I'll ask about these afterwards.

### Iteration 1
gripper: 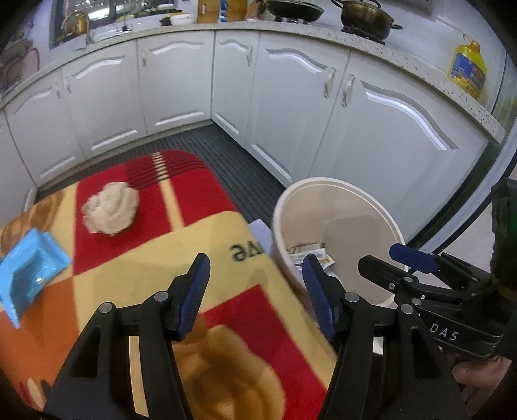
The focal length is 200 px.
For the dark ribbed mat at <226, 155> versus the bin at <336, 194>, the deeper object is the dark ribbed mat.
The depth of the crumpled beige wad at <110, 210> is 14.9 cm.
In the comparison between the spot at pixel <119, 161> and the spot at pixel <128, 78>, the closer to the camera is the spot at pixel <128, 78>.
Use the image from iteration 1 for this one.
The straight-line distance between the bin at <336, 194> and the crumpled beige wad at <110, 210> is 38.7 cm.
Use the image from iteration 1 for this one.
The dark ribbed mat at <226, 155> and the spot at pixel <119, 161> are 68.0 cm apart.

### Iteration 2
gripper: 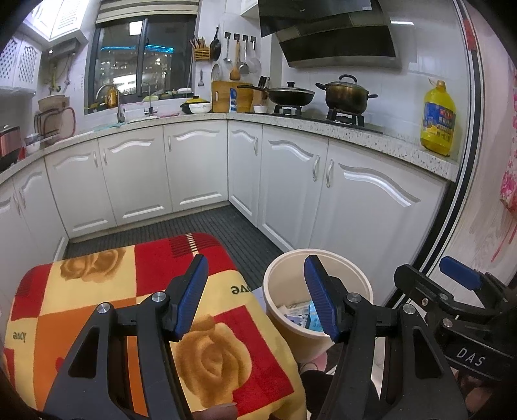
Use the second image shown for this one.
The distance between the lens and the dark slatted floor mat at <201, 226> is 137.6 cm.
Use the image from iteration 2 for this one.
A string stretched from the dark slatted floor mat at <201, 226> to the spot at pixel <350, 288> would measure 111.8 cm.
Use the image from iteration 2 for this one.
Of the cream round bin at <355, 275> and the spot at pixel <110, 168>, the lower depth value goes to the cream round bin at <355, 275>.
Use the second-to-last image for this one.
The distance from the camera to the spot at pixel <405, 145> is 38.9 cm.
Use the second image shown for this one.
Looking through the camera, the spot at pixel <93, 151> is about 90.4 cm away.
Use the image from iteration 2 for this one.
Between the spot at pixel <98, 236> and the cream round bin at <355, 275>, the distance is 159.7 cm.
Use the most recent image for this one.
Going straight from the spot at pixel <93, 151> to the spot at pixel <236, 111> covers 105.7 cm.
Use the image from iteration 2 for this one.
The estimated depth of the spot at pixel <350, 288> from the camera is 46.8 cm.
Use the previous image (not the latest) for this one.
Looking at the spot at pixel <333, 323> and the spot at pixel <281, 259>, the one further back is the spot at pixel <281, 259>.
